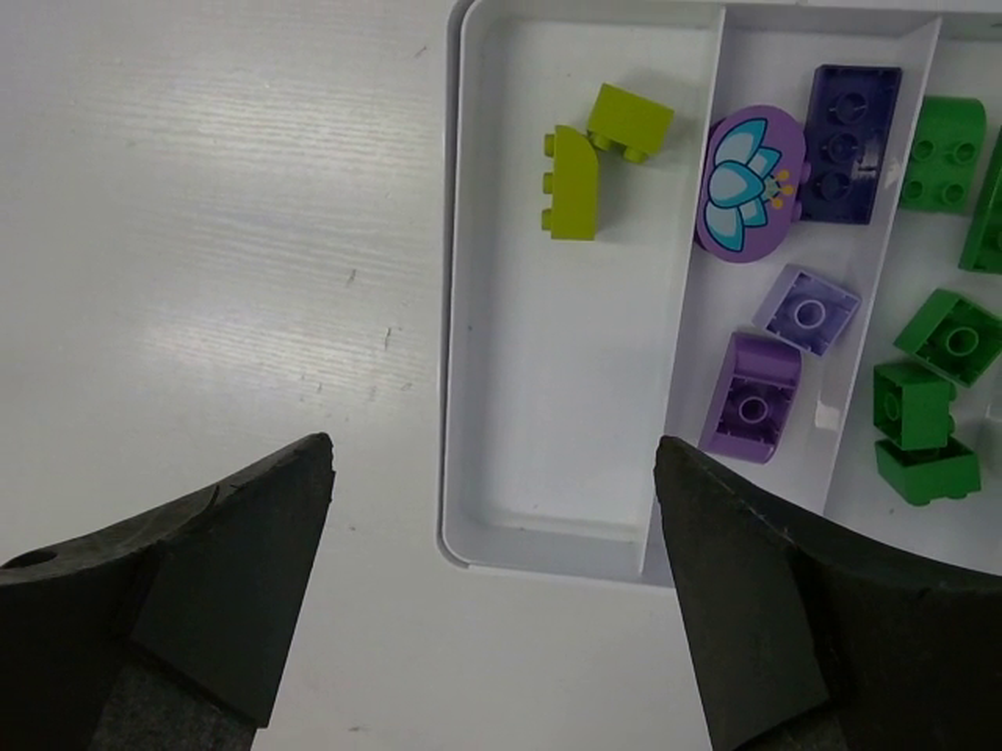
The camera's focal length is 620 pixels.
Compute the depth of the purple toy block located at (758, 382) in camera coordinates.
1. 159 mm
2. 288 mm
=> 2.
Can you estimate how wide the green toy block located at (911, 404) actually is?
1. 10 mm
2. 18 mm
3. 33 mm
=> 3.
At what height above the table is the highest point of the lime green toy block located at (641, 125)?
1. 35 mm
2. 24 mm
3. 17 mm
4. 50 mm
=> 1.
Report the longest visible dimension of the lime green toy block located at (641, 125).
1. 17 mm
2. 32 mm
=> 2.
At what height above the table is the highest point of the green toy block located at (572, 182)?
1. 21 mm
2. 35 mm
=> 2.
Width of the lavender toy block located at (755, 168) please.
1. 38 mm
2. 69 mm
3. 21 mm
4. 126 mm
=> 1.
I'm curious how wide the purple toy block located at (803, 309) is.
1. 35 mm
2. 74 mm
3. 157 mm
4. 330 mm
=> 1.
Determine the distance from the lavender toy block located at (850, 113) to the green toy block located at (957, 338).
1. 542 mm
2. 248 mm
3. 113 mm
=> 3.
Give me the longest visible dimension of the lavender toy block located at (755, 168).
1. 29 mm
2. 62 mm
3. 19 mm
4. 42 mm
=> 2.
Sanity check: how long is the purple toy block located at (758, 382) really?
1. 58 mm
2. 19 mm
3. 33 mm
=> 1.
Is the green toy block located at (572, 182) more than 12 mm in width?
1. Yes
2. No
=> 1.
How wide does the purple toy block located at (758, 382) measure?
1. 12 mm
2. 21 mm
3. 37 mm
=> 3.
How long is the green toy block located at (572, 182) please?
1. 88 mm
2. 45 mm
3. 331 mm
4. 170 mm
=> 2.
